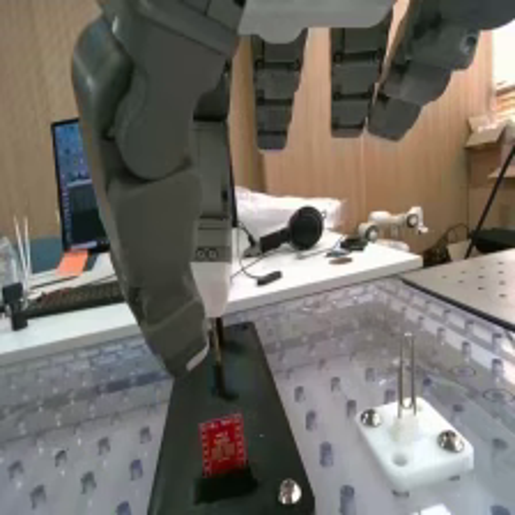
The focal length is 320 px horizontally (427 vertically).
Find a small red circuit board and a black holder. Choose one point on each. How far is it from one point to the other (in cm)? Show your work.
Small red circuit board: pixel (224, 447), depth: about 14.0 cm
Black holder: pixel (180, 486), depth: about 14.3 cm
Difference across the image: about 2.5 cm
Depth difference = 14.3 - 14.0 = 0.3 cm
Distance = sqrt(difference across the image^2 + depth difference^2) = sqrt(2.5^2 + 0.3^2) = 2.5 cm
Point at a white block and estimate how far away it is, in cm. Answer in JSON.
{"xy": [408, 454], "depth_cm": 14.0}
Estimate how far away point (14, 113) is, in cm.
241.6
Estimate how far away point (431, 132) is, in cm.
279.6
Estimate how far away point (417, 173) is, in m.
2.800
